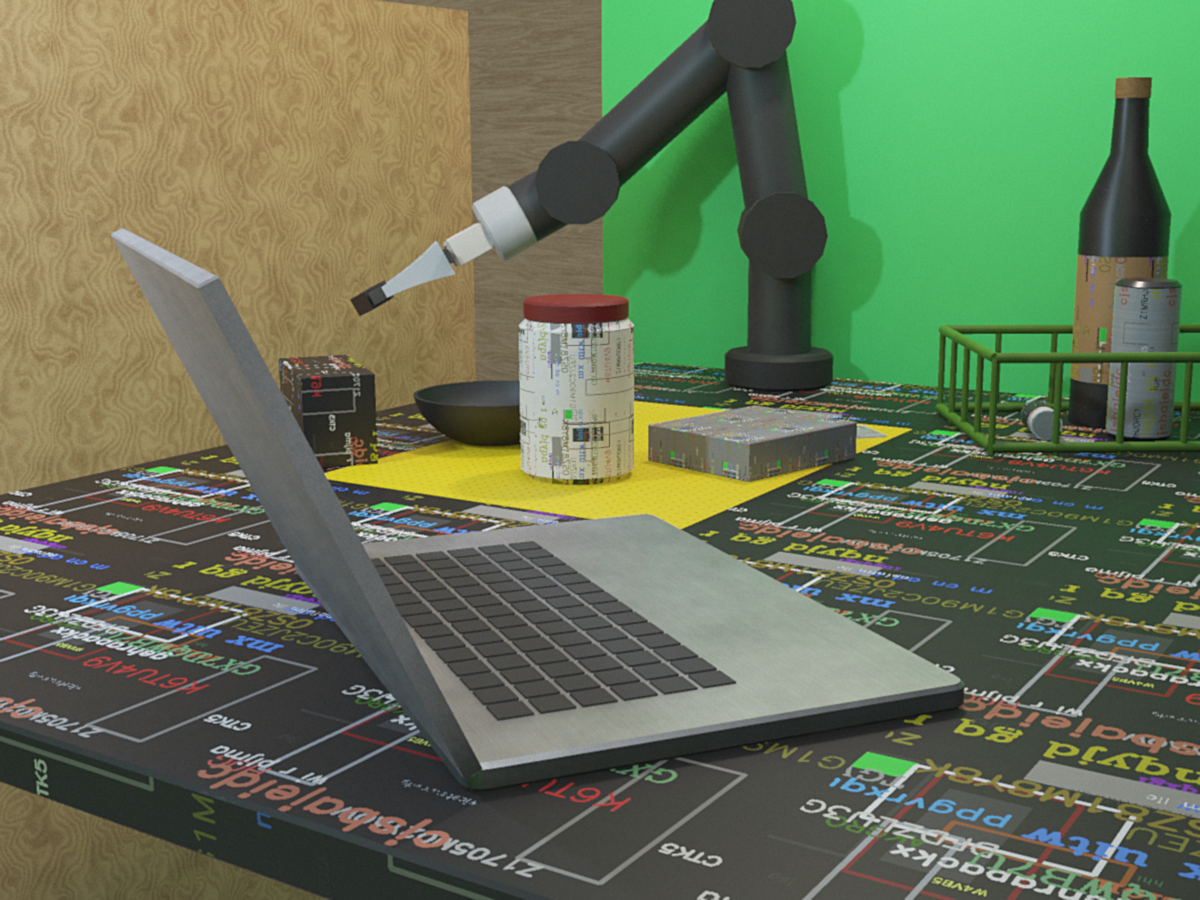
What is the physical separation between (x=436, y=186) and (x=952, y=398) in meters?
0.735

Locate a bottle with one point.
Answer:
(1116, 244)

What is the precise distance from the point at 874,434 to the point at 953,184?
0.355 metres

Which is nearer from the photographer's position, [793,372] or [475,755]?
[475,755]

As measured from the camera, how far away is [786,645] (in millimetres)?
710

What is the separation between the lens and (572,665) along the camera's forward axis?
68.1 centimetres

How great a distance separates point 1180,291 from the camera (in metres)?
1.230

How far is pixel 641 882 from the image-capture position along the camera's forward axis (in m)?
0.506

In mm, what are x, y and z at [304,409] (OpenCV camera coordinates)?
(-228, -31, 1150)

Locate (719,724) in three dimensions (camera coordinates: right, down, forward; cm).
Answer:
(4.9, 11.3, 61.4)

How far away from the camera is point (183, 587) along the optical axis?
85.1 centimetres

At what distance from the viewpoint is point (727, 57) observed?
146.0 centimetres

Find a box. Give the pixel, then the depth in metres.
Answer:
[752, 442], 1.104 metres

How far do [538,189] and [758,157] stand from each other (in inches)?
8.96

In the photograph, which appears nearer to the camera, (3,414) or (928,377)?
(3,414)

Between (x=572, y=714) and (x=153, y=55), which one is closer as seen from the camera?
(x=572, y=714)

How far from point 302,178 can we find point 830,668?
1089mm

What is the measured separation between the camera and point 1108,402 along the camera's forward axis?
1.268 metres

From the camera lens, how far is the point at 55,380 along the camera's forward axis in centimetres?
136.5
